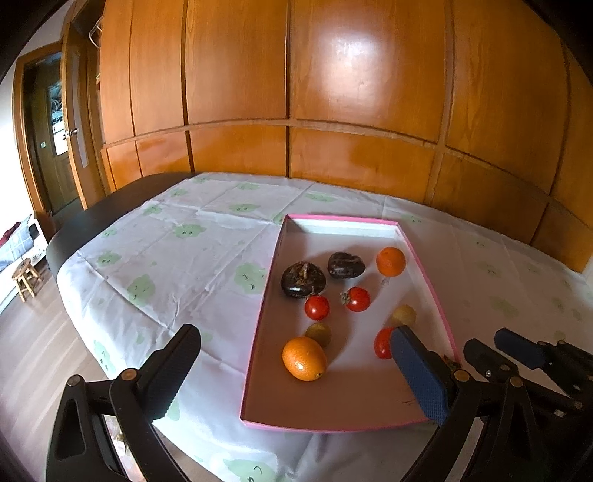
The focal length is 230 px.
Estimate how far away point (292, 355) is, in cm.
16.9
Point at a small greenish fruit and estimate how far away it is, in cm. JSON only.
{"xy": [320, 333], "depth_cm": 19.7}
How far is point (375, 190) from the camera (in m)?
0.53
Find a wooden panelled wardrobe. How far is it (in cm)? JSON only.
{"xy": [334, 93], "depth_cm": 42.5}
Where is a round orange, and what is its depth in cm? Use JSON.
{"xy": [390, 261], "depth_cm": 26.2}
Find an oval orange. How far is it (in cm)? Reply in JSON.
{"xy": [304, 358], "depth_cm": 16.5}
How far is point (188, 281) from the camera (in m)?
0.28
